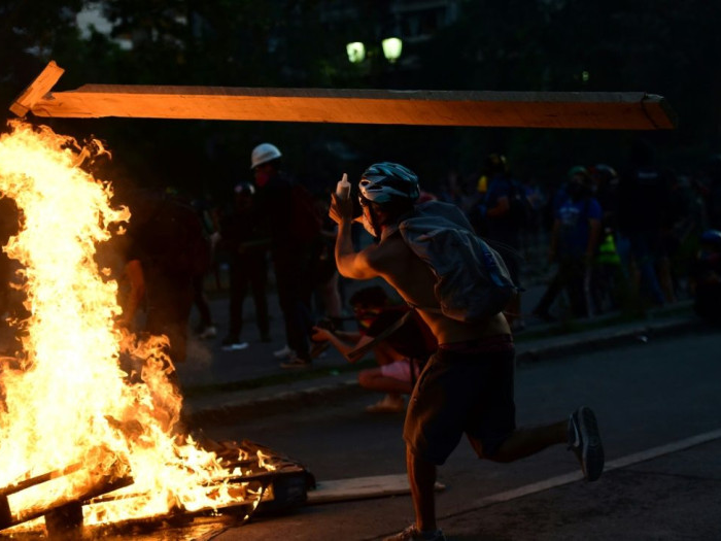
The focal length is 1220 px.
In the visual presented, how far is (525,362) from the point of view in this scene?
460 inches

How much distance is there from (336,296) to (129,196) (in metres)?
4.34

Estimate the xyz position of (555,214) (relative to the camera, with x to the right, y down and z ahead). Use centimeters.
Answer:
(245, -70, 1528)

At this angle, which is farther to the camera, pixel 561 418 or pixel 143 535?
pixel 561 418

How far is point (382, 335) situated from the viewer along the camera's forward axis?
587 cm

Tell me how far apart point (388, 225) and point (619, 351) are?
7.55 m

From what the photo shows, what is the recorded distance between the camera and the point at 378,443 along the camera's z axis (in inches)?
322

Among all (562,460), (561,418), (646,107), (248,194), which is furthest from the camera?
(248,194)

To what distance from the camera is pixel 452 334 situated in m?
5.27

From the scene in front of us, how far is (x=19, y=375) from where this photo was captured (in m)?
5.96

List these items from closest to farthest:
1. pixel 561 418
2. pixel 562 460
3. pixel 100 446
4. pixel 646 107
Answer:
pixel 646 107
pixel 100 446
pixel 562 460
pixel 561 418

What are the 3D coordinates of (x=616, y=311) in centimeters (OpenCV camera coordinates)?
(312, 50, 1485)

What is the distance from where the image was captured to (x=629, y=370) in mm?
11096

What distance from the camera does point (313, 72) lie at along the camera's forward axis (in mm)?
34593

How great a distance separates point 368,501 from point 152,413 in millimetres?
1223

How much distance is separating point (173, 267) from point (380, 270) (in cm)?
320

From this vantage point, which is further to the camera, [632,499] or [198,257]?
[198,257]

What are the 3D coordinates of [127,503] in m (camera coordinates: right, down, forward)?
(-1.12, 1.12, 5.84)

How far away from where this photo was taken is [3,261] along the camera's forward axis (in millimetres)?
13684

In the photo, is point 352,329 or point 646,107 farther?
point 352,329

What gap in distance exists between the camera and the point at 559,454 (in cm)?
751

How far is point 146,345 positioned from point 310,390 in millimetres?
2833

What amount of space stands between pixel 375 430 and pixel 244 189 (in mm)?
5357
